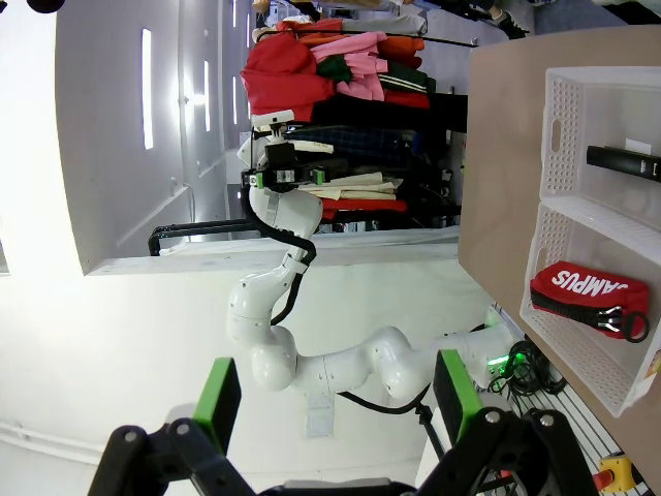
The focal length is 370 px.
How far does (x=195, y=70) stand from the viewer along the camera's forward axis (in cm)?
390.9

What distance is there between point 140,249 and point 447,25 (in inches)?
121.37

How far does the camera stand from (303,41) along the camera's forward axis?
5.192ft

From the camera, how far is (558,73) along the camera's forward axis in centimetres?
44.6

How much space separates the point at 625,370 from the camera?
1.349 ft

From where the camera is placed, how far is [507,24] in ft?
4.858

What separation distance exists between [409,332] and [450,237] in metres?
0.688

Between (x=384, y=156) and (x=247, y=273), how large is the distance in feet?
3.047

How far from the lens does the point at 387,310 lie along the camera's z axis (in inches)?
83.88

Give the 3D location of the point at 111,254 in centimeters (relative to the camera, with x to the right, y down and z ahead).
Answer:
(-144.4, 1.5, 217.3)

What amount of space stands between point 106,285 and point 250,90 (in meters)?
1.326

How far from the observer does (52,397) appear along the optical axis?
6.982ft

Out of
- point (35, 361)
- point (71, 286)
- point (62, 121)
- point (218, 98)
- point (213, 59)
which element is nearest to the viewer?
point (62, 121)

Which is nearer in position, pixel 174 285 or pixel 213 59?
pixel 174 285

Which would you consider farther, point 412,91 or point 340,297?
point 340,297

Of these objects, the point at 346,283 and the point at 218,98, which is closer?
the point at 346,283

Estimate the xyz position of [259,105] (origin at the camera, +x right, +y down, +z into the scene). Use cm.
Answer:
(-35.2, -72.2, 173.3)

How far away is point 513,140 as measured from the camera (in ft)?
2.299

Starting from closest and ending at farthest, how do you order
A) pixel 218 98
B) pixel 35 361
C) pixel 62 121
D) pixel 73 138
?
pixel 62 121 < pixel 73 138 < pixel 35 361 < pixel 218 98

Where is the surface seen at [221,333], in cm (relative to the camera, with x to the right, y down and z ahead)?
(-61.4, 45.2, 200.9)

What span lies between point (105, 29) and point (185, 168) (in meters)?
2.030

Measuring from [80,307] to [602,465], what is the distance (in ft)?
8.093

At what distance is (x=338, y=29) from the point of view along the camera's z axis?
1737 mm
